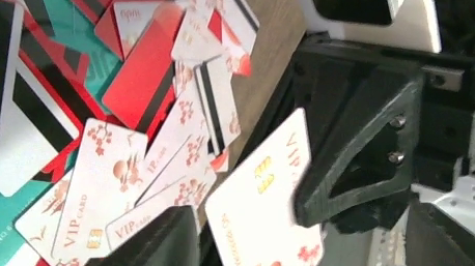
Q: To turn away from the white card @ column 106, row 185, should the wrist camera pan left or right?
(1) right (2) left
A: (1) right
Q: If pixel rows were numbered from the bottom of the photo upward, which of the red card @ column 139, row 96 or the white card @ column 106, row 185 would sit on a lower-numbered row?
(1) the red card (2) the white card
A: (2) the white card
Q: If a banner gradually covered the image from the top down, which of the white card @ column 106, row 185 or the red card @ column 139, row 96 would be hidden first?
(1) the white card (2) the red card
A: (2) the red card
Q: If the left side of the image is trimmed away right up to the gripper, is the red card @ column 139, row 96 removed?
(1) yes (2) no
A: (1) yes
